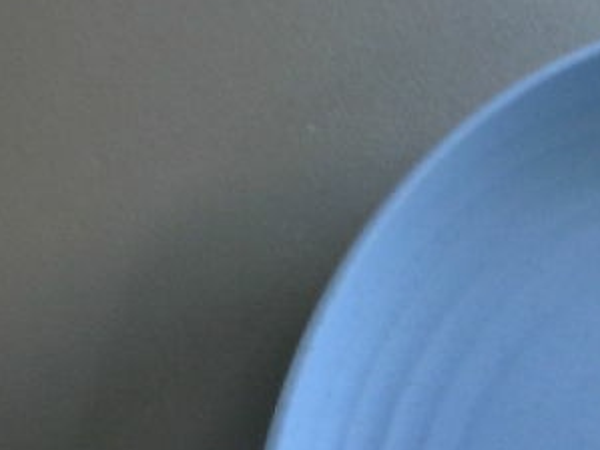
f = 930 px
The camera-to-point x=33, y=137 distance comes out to 17.8 centimetres.
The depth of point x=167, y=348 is 18.0 centimetres.
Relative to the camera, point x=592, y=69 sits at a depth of 18.3 centimetres.
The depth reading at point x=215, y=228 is 18.7 centimetres.
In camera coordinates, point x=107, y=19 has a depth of 18.6 centimetres.
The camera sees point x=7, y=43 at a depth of 17.9 centimetres.
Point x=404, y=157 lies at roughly 20.1 centimetres from the camera.
